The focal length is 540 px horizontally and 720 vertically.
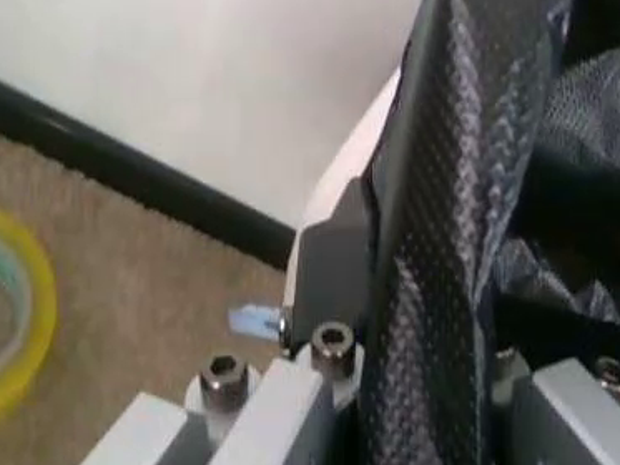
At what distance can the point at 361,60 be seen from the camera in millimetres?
399

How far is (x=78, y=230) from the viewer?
49.1 cm

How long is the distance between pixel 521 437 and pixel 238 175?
429 millimetres

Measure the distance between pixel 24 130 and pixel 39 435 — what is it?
0.19m

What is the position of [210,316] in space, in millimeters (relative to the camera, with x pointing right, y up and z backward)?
(-96, -61, -531)

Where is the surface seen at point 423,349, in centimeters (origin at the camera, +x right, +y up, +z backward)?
(1.8, -1.4, -8.4)

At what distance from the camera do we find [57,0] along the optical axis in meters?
0.39

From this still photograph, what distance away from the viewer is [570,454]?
0.245 ft

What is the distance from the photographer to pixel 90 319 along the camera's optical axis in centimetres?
47.3

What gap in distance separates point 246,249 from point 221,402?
47.8 centimetres

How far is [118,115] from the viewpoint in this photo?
46.1 cm

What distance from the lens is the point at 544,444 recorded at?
81 millimetres

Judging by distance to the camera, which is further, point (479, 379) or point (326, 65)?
point (326, 65)

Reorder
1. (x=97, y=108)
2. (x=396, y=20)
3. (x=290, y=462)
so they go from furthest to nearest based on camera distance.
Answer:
(x=97, y=108) > (x=396, y=20) > (x=290, y=462)

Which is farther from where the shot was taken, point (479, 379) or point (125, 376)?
point (125, 376)

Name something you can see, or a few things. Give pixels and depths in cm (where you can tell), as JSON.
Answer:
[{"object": "garbage bag", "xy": [428, 341], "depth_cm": 8.4}, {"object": "trash bin", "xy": [351, 170]}]

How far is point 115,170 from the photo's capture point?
497 mm

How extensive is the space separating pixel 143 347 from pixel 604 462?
18.21 inches
